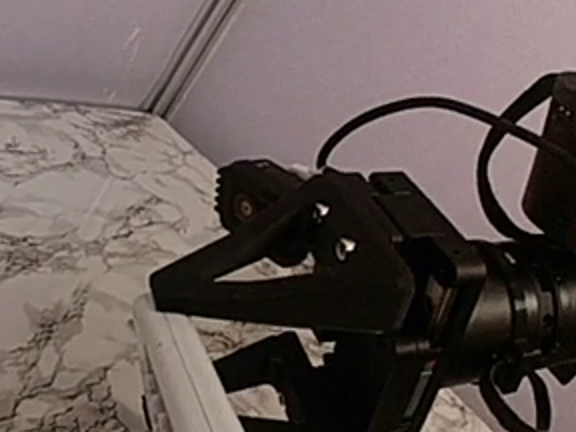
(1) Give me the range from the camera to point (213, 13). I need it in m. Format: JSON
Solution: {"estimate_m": 0.869}
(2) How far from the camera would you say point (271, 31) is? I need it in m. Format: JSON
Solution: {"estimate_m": 0.859}
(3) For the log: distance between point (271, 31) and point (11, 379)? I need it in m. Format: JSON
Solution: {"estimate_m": 0.622}
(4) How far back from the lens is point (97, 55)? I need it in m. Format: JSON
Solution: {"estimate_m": 0.771}
